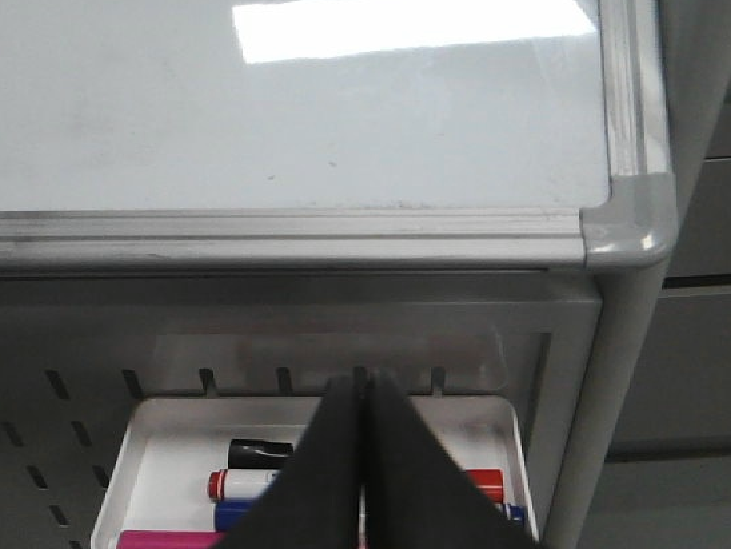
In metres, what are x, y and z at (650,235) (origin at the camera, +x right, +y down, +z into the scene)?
(0.096, -0.013, 0.222)

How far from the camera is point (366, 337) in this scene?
312 millimetres

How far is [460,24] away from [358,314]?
5.11 inches

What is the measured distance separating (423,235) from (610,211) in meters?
0.064

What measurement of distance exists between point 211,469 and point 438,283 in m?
0.162

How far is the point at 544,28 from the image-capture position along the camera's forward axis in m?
0.236

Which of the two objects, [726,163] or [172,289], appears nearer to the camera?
[172,289]

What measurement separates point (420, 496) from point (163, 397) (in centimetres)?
30.3

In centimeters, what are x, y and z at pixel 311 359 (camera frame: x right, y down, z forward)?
(-2.7, 4.3, 32.9)

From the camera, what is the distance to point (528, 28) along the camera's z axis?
23.6cm

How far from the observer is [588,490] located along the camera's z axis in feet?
1.207

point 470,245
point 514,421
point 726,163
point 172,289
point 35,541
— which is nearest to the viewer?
point 470,245

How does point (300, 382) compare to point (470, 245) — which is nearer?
point (470, 245)

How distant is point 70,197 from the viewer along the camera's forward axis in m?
0.231

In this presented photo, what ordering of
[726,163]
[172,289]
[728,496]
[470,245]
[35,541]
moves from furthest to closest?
[728,496] → [726,163] → [35,541] → [172,289] → [470,245]

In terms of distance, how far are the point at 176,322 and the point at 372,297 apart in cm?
9.2

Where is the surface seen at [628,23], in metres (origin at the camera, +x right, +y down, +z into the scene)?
(0.093, -0.089, 0.229)

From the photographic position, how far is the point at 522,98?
0.764 feet

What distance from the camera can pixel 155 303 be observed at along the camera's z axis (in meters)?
0.290

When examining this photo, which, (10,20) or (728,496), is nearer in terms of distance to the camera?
(10,20)

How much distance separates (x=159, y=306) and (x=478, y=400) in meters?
0.171

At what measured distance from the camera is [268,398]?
1.169 ft

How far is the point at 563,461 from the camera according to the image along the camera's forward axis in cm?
36.3
